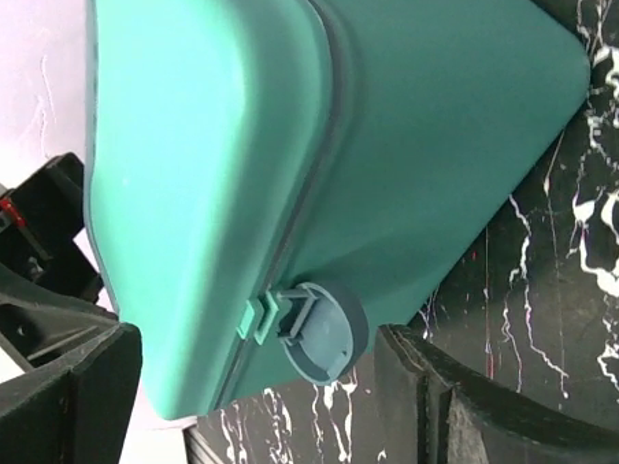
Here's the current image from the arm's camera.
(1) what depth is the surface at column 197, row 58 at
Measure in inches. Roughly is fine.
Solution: around 6 in
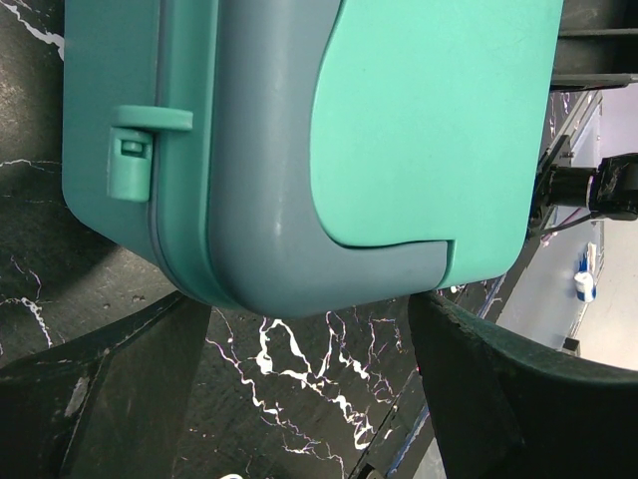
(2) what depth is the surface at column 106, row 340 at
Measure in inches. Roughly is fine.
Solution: around 4 in
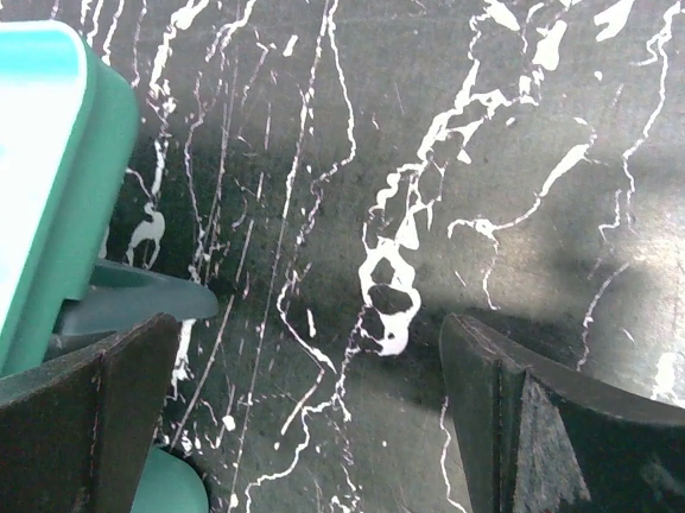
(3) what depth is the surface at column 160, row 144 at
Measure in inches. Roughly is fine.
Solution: around 9 in
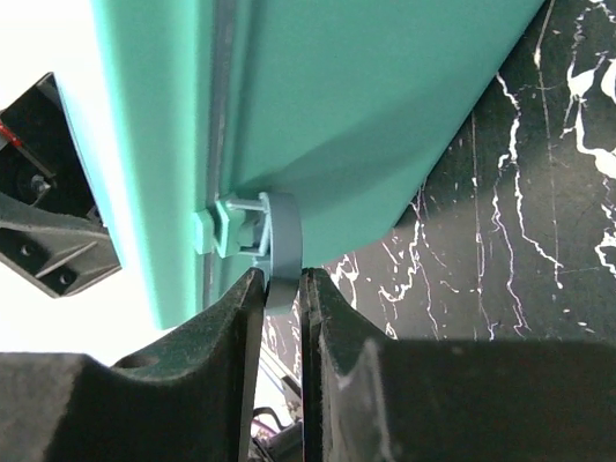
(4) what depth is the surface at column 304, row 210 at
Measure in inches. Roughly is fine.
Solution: around 8 in
